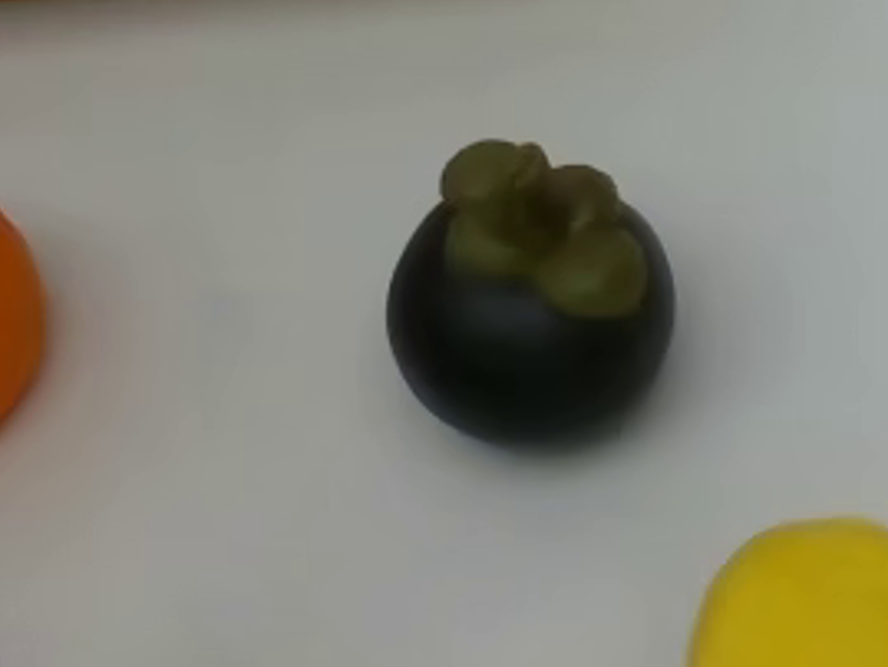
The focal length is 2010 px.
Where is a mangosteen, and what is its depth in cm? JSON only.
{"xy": [529, 302], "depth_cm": 41.1}
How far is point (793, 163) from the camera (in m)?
0.494
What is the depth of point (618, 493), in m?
0.435
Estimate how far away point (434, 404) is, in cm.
42.5
